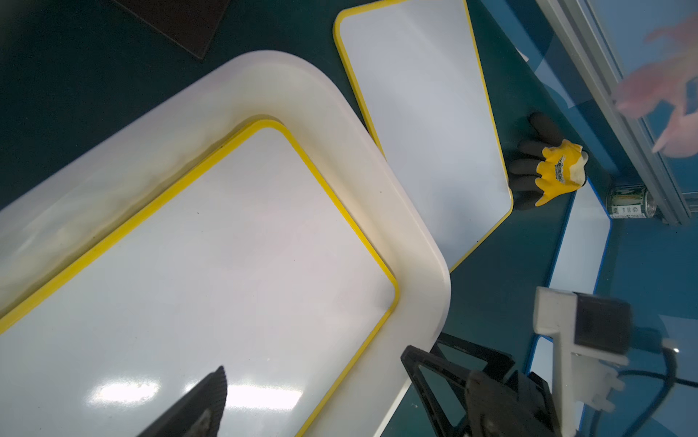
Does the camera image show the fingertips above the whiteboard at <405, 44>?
no
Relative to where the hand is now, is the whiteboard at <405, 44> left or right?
right
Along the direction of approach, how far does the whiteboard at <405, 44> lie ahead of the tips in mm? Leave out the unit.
272
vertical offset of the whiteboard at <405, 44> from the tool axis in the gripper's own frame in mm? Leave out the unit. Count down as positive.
-139
